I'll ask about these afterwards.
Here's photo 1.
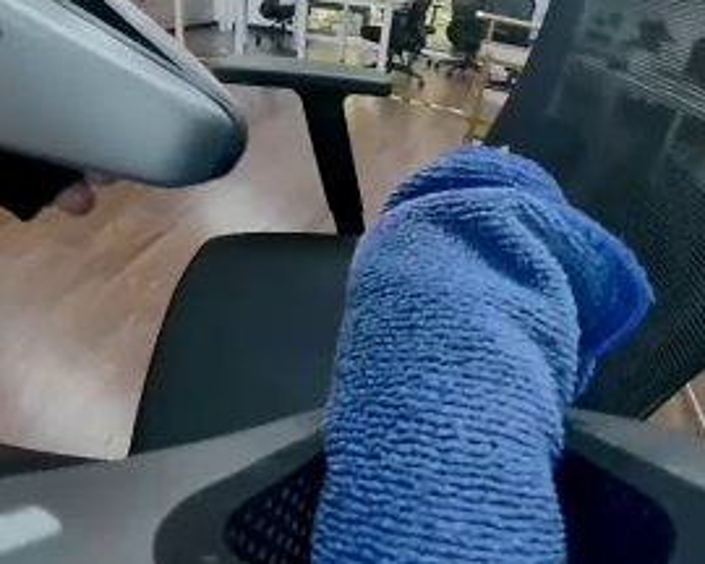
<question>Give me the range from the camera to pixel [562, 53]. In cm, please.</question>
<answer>37.9cm.</answer>
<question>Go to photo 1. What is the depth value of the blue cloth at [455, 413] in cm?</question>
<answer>6.4cm.</answer>
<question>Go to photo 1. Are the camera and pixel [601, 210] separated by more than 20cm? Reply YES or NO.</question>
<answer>YES.</answer>
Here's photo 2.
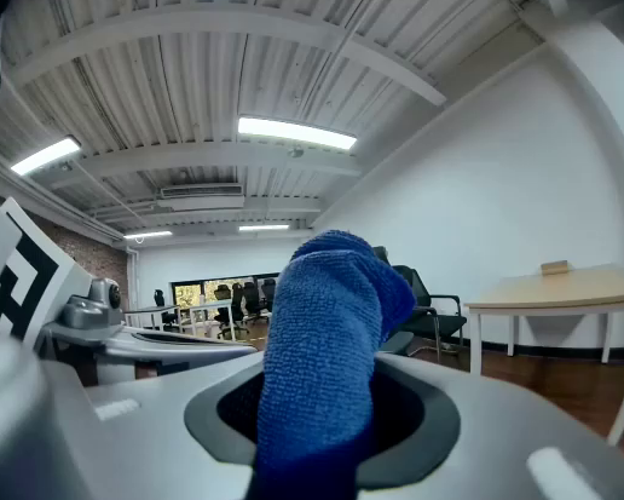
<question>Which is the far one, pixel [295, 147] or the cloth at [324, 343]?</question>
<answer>Pixel [295, 147].</answer>
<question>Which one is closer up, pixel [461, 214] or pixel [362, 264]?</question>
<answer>Pixel [362, 264].</answer>
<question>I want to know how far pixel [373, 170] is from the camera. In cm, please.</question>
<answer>269.2cm.</answer>
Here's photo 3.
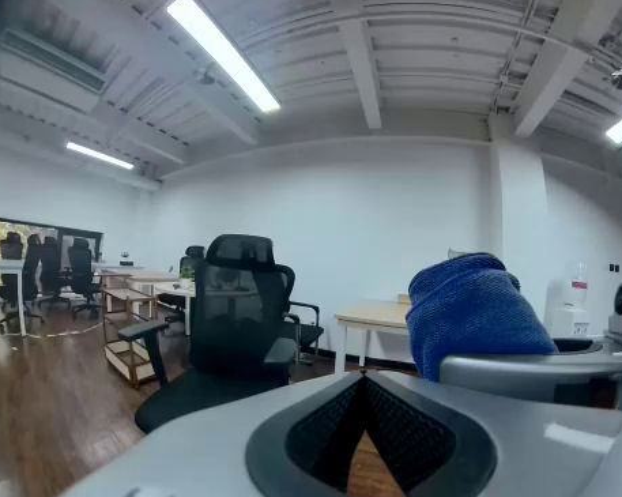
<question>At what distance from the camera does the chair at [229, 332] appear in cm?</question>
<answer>94.2cm.</answer>
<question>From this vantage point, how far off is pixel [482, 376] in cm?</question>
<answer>6.4cm.</answer>
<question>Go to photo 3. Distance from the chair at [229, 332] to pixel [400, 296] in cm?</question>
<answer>156.4cm.</answer>
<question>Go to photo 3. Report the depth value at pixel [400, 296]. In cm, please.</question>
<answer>183.9cm.</answer>
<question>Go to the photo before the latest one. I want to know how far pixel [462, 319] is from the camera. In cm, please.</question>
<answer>133.9cm.</answer>
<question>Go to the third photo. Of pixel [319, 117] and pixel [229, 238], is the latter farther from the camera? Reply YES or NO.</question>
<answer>NO.</answer>
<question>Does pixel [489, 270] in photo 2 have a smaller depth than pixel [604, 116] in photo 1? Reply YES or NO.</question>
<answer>NO.</answer>
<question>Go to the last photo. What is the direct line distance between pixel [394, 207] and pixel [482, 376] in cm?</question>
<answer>218.1cm.</answer>
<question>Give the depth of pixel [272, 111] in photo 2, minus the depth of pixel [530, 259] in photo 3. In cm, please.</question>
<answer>67.3cm.</answer>
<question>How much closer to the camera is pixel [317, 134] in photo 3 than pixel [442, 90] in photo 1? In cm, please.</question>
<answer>79.9cm.</answer>
